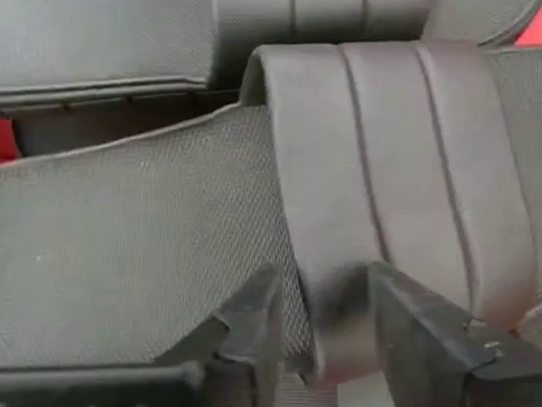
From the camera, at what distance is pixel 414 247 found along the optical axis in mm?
112

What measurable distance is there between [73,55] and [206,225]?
9.2cm

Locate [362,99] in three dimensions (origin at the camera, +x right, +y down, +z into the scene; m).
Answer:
(0.026, -0.029, 0.116)

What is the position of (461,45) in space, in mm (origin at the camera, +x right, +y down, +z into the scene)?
(61, -51, 132)

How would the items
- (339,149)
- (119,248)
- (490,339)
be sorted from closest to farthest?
(490,339) → (339,149) → (119,248)

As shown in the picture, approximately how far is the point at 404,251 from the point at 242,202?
2.11 inches

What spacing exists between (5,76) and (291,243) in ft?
0.45

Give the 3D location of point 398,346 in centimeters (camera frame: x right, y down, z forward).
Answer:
(2.6, 2.9, 8.4)

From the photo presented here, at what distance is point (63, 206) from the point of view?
0.463ft

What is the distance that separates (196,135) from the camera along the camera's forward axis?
14.6 centimetres

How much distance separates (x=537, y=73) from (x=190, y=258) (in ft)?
0.45

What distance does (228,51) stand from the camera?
0.484ft

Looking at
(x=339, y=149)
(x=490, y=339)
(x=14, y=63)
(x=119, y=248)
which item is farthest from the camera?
(x=14, y=63)

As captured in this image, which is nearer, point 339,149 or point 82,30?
point 339,149

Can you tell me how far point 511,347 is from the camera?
62mm

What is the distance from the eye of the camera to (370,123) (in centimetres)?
11.5

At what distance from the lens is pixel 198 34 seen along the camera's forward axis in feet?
0.57

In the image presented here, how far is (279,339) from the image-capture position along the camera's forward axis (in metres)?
0.09

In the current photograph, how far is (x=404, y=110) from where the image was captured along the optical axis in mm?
118

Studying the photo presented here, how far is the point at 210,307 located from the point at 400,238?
6.0cm

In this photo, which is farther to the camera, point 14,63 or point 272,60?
point 14,63

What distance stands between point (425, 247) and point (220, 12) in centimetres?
9.8
